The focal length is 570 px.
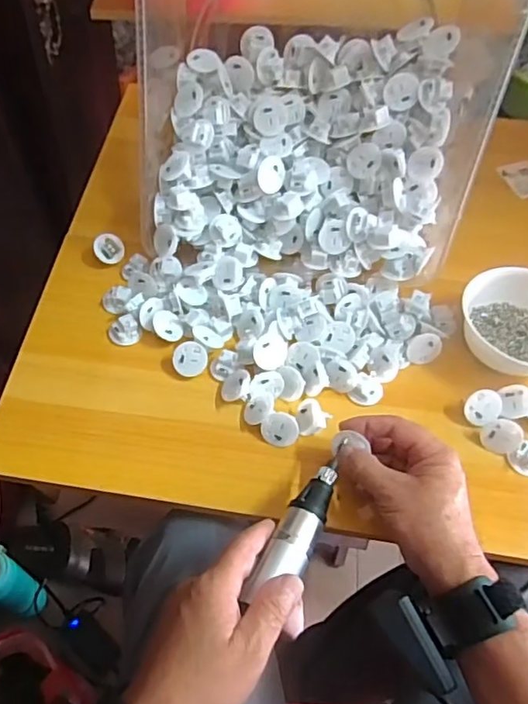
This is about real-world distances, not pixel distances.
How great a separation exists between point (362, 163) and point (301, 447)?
292 mm

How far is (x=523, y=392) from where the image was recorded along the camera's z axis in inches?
21.40

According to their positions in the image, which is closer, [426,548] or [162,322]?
[426,548]

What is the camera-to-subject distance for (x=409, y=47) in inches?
23.27

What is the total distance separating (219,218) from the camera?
585 millimetres

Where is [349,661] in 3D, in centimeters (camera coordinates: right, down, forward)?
(10.2, 37.8, 66.4)

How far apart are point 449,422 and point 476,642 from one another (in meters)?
0.21

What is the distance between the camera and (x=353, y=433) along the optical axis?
474 millimetres

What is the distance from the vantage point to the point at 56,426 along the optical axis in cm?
49.2

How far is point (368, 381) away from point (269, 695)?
0.963 ft

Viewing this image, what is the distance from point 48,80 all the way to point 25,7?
0.09 meters

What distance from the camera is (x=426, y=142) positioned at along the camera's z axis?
1.956ft

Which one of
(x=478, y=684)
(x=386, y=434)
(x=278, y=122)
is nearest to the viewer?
(x=478, y=684)

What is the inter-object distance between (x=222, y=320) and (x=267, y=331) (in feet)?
0.16

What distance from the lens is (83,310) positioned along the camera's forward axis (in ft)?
1.88

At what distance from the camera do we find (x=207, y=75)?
1.943 feet

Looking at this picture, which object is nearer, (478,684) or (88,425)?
(478,684)

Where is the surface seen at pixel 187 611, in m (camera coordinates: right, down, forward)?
(-0.049, 0.165, 0.338)

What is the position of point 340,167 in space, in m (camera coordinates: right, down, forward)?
(0.072, -0.181, 0.609)

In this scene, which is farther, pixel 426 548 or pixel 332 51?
pixel 332 51

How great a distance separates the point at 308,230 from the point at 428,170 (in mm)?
125

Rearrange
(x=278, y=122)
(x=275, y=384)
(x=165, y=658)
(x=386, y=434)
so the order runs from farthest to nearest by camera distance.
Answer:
1. (x=278, y=122)
2. (x=275, y=384)
3. (x=386, y=434)
4. (x=165, y=658)

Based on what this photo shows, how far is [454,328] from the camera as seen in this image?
1.951 feet
